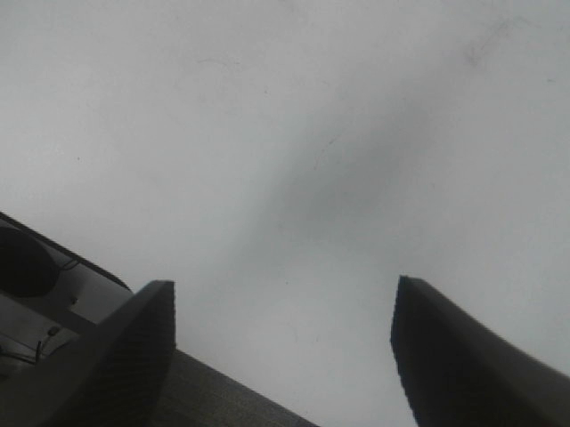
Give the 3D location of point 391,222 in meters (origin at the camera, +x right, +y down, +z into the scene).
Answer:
(0.082, 0.020, 0.340)

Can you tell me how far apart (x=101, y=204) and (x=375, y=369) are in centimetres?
24.2

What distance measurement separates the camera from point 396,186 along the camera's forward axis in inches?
13.25

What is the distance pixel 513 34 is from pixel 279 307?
269mm

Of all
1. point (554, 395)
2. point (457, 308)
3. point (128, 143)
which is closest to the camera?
point (554, 395)

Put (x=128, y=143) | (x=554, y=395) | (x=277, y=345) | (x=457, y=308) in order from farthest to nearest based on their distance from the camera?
(x=277, y=345) → (x=128, y=143) → (x=457, y=308) → (x=554, y=395)

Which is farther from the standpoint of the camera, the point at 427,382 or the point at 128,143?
the point at 128,143

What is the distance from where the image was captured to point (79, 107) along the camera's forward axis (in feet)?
0.966

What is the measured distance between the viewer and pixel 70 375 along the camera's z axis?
0.073 meters

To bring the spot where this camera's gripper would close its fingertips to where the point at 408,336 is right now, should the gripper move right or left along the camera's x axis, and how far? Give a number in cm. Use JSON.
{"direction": "right", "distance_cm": 3.0}

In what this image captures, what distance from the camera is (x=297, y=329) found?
0.339 m

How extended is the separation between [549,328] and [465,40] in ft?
0.808

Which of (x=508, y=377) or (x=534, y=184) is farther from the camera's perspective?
(x=534, y=184)

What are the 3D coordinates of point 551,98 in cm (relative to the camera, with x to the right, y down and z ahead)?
(20.7, -7.6, 34.8)

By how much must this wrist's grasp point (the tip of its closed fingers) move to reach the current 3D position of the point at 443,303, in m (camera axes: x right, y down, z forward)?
(0.035, -0.007, -0.020)

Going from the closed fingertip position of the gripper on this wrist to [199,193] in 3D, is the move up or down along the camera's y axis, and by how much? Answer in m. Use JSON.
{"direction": "up", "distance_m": 0.033}

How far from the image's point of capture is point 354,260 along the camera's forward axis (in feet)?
1.112

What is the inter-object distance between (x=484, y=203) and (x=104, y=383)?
333 millimetres

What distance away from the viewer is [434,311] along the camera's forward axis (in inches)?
3.81

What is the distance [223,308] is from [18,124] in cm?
18.5

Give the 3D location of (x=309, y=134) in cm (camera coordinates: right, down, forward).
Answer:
(1.8, -4.5, 32.1)

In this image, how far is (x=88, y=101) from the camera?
29.5cm

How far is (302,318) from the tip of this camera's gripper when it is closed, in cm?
22.7

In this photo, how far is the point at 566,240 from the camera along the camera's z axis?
0.367m

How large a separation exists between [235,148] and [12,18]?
16.0 centimetres

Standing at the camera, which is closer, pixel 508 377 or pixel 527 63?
pixel 508 377

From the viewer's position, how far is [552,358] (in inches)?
14.96
